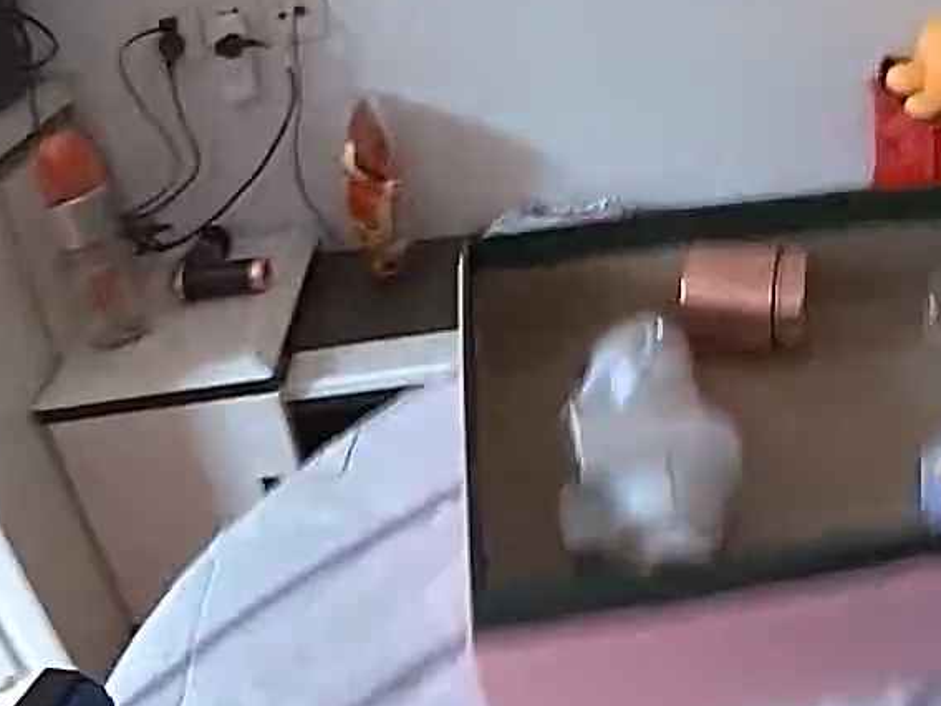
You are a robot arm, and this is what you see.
If the robot shifts sideways to the camera's right, does it go away from or toward the shallow pink box at 890,602?
1. toward 2. away from
-> 1
For the shortest reach from an image edge to the copper tin at 744,290, should the arm enter from the right or left edge?
1. right 2. left
-> 1
